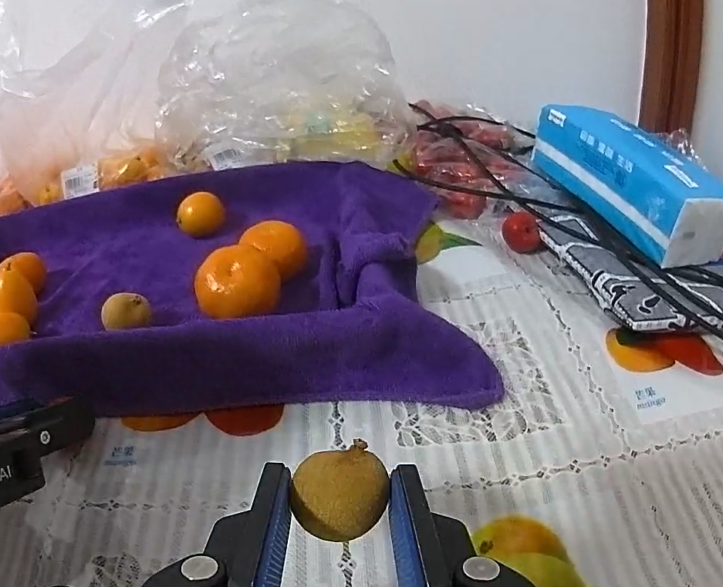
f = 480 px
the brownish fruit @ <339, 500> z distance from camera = 103 millimeters
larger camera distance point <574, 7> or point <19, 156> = point <574, 7>
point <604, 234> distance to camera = 297 millimeters
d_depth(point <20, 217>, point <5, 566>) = 212 millimeters
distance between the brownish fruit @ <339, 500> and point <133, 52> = 372 millimeters
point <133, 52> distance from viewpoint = 317 millimeters
